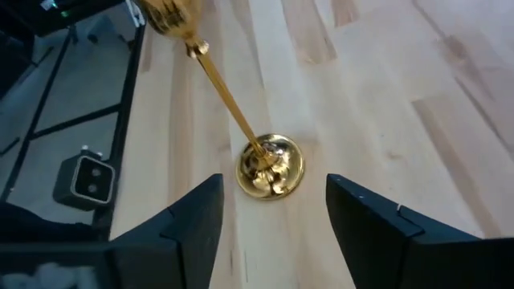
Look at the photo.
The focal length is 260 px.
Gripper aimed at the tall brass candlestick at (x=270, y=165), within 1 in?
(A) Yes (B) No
B
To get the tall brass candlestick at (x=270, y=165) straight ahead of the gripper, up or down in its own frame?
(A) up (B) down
B
